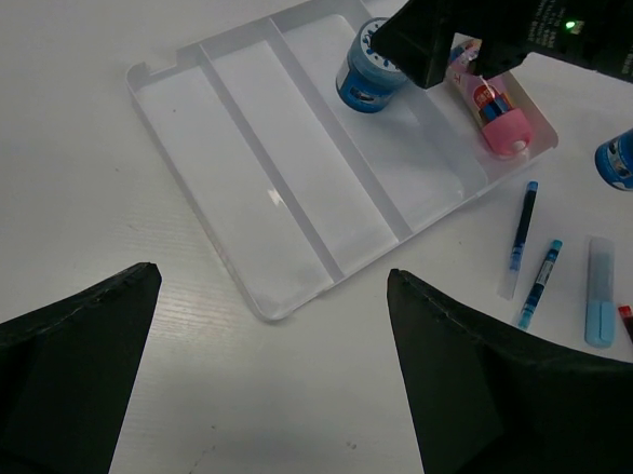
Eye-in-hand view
Distance from the fingertips to the light-blue marker at column 538, row 288: 390 millimetres.
In this image, the depth of the white tray at column 305, row 187 is roughly 418 millimetres.
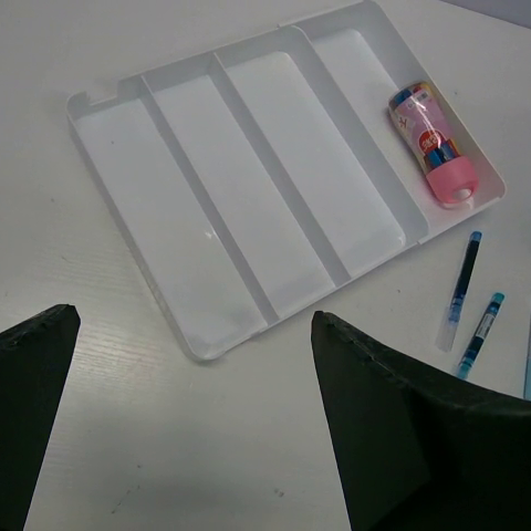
Distance from the fingertips to the white tray at column 259, row 179: 310 millimetres.
In this image, the depth of the light-blue marker at column 488, row 320 is roughly 438 millimetres.
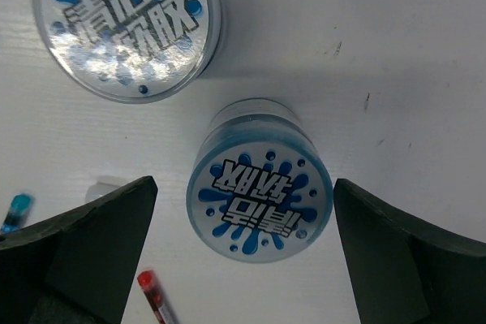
Distance from the fingertips to the red pen at column 148, row 281: 133 millimetres.
